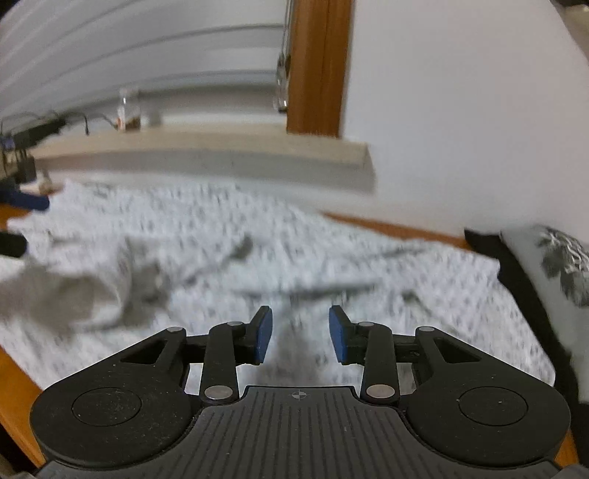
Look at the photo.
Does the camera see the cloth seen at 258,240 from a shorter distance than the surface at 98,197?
Yep.
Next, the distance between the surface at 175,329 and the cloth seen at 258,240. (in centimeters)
21.9 centimeters.
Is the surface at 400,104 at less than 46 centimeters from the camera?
Yep.
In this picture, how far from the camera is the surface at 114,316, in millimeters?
175 millimeters.
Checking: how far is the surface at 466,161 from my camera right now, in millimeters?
340 millimeters.
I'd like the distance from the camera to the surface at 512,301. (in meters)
0.231 meters.
